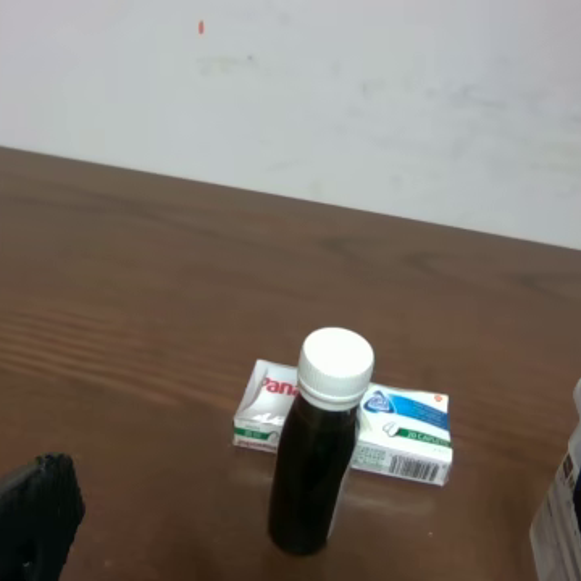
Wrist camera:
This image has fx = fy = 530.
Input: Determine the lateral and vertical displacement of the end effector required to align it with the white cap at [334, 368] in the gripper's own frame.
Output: 0.9 centimeters to the right and 4.4 centimeters down
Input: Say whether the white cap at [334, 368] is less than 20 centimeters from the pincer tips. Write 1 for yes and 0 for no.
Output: 1
